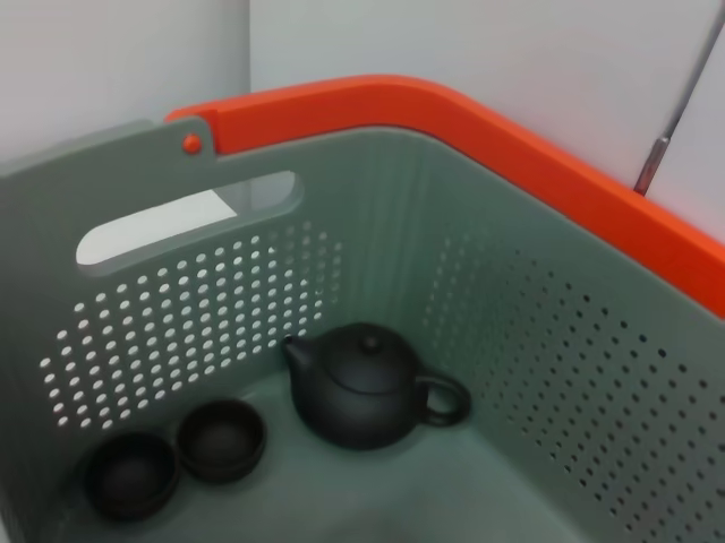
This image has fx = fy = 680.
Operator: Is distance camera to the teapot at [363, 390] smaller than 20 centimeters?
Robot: no
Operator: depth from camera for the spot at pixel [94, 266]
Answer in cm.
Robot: about 31 centimeters
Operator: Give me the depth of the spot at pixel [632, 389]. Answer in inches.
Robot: about 12 inches
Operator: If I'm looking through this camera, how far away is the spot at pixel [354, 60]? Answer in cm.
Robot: about 48 centimeters
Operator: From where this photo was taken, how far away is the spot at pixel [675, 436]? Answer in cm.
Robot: about 31 centimeters
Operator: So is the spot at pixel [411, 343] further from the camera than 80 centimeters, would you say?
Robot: no
